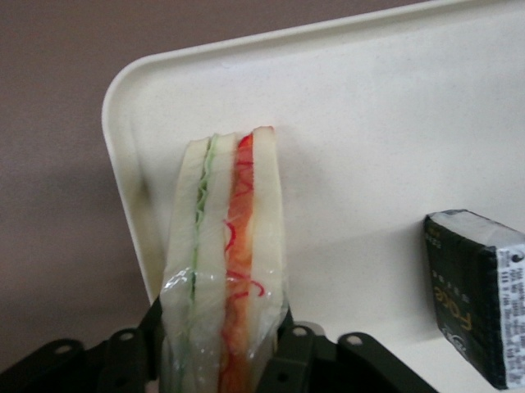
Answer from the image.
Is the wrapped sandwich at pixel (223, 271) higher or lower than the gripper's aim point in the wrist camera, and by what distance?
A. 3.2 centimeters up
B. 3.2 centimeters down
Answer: A. 3.2 centimeters up
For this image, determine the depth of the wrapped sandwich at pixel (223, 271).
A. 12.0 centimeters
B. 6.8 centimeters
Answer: A. 12.0 centimeters
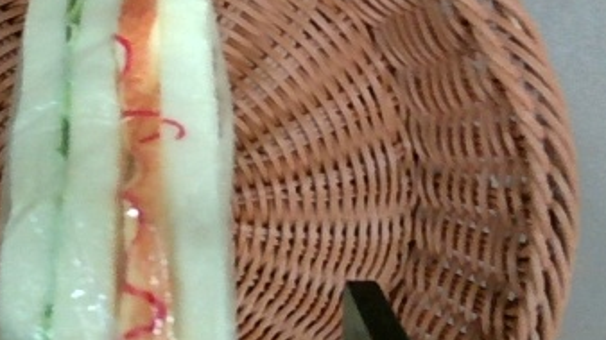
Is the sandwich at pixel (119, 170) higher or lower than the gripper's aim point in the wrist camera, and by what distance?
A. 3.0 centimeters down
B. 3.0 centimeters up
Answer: B. 3.0 centimeters up
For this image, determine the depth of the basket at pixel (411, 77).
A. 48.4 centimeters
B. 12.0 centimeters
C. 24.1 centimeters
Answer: C. 24.1 centimeters
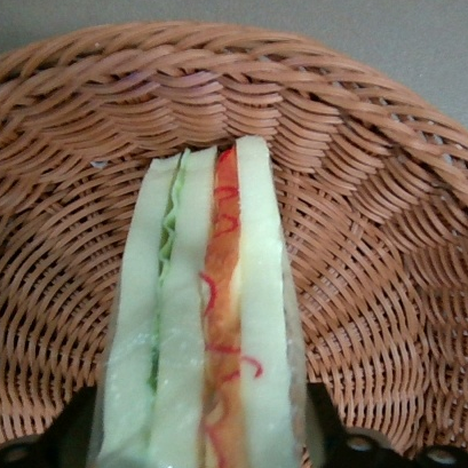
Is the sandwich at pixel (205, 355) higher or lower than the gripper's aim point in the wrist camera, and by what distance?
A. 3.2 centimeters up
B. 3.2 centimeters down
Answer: A. 3.2 centimeters up
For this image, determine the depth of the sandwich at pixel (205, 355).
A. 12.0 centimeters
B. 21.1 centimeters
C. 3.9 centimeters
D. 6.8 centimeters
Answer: A. 12.0 centimeters
